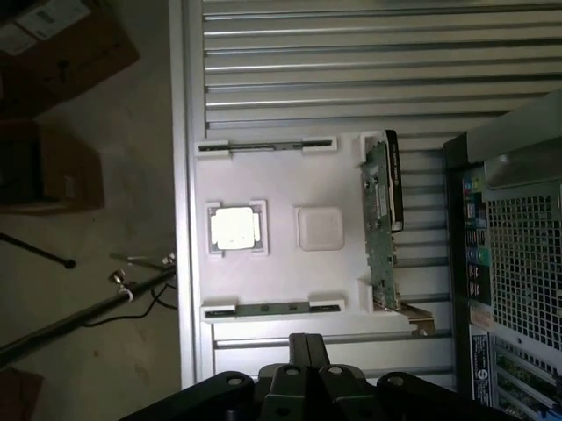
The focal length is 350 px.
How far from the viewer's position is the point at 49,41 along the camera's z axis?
3.227ft

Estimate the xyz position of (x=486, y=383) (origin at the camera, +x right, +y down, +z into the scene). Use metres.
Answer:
(0.213, 0.174, 0.352)

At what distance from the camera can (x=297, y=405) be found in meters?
0.086

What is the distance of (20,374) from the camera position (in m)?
1.198

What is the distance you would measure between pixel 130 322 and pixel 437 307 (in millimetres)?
1132

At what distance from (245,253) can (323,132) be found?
0.156 meters

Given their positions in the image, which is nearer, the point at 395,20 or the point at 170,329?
the point at 395,20

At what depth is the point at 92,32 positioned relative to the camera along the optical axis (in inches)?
40.80

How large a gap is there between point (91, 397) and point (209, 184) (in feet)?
4.067

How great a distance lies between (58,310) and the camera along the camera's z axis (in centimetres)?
122.3

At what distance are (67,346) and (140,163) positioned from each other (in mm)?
707

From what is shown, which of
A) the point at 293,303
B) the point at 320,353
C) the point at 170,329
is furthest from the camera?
the point at 170,329

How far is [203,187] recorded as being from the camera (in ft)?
1.218

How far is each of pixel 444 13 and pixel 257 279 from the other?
0.359 metres

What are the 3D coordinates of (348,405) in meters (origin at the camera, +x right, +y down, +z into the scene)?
(0.017, 0.048, 0.086)

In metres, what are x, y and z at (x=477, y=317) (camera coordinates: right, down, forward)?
(0.197, 0.103, 0.342)

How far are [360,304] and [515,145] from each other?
205mm

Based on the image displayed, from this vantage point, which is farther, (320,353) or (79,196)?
(79,196)

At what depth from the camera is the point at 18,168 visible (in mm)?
934

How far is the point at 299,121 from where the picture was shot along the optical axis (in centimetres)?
38.1

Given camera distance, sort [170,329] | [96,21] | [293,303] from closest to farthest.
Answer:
[293,303] < [96,21] < [170,329]

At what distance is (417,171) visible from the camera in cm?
37.8

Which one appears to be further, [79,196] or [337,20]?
[79,196]
